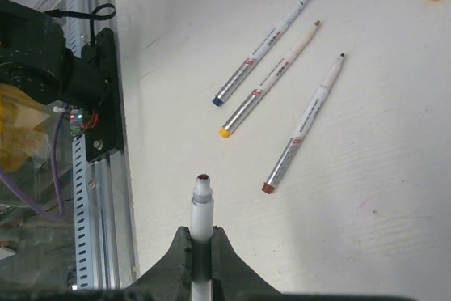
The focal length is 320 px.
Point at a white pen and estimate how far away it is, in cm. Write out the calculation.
Position in the image: (278, 173)
Edges: (266, 192), (344, 54)
Apparent size = sqrt((344 - 266)^2 + (192 - 54)^2) = 159 px
Actual size: about 13.3 cm
Distance from the camera = focal length * actual size / apparent size = 320 * 13.3 / 159 = 26.8 cm
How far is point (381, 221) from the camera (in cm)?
23.0
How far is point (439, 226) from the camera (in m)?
0.21
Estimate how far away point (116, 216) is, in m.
0.40
